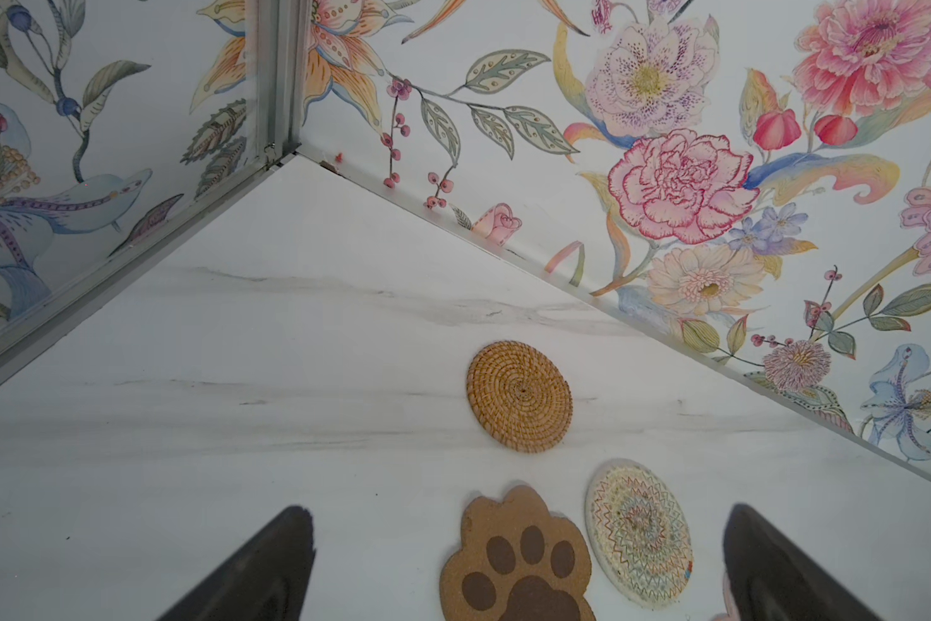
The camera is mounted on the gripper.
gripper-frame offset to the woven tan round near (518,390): 4 mm right, 172 mm down, 259 mm forward
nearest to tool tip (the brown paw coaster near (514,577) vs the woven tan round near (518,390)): the brown paw coaster
